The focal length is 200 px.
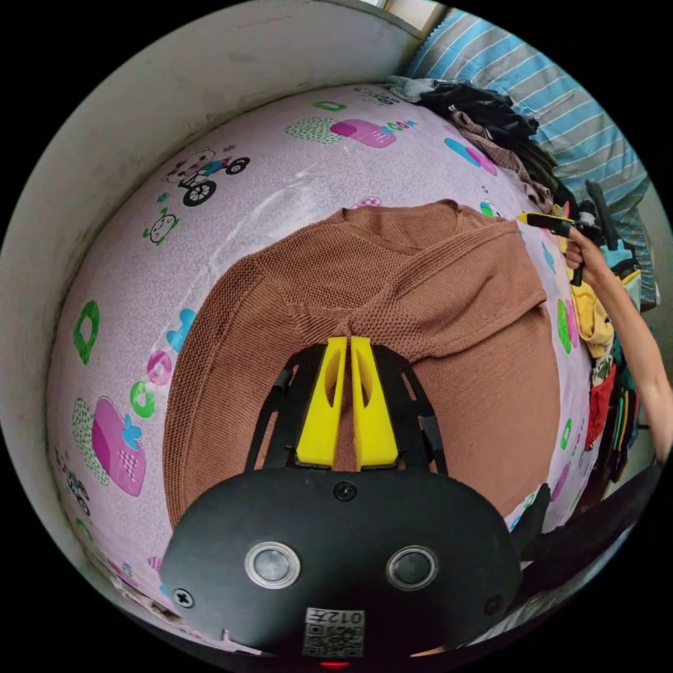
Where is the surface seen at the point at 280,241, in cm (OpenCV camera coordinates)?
(-6.6, -11.3, 19.8)

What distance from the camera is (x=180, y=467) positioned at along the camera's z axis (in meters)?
0.148

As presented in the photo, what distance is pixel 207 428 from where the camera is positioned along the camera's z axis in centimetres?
16.6

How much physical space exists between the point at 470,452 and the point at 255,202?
44.4 cm

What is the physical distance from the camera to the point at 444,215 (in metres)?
0.253

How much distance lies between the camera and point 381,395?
0.276 ft

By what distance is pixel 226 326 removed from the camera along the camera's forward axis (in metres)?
0.180

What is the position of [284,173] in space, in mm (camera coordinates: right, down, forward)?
(-81, -250, 220)

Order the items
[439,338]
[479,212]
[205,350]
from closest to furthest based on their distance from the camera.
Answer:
[205,350] < [439,338] < [479,212]

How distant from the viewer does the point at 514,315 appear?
234 millimetres

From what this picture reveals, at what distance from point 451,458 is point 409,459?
0.219 metres

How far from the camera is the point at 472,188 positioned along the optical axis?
0.294 m

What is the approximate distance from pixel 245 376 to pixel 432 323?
0.208 m

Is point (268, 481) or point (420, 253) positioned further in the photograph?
point (420, 253)

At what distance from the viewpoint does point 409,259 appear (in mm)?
219

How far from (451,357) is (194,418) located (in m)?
0.298

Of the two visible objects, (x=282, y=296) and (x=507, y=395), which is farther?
(x=507, y=395)

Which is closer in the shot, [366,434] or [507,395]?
[366,434]

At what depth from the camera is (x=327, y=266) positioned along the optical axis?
206 mm

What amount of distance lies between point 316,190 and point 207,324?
22.3cm

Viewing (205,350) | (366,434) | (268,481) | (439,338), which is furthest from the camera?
(439,338)

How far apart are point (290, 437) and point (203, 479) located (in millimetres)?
196

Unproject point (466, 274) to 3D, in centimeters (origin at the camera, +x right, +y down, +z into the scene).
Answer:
(17.0, -9.2, 22.2)
